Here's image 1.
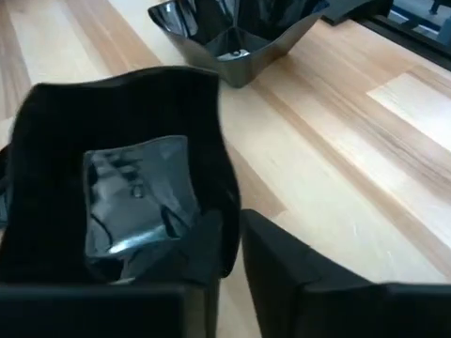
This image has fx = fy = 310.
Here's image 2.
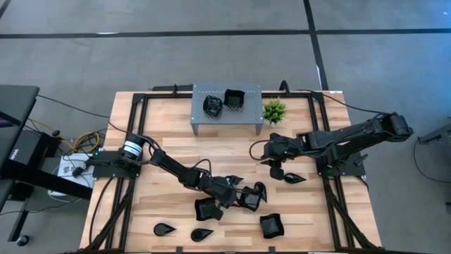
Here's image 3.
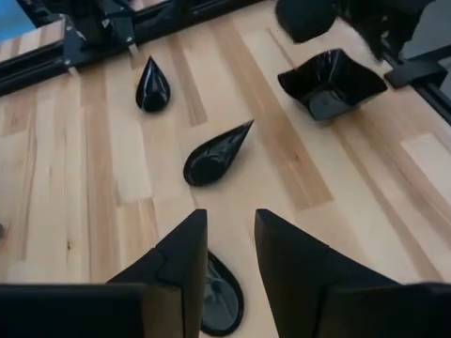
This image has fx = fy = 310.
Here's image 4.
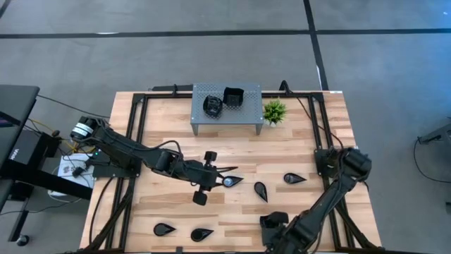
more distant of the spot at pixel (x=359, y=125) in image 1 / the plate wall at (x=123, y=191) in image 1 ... spot at pixel (x=359, y=125) in image 1
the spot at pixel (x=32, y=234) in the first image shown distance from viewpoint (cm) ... 11
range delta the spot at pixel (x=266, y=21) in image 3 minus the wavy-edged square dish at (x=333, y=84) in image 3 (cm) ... 13
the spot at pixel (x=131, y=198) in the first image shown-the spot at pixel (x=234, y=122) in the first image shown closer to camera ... spot at pixel (x=131, y=198) in the first image shown
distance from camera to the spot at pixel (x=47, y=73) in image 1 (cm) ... 22
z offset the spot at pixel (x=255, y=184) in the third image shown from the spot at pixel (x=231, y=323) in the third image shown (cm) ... 8
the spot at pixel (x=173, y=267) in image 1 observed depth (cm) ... 6
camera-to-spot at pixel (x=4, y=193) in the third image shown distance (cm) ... 38
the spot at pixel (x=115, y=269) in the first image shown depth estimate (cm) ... 11
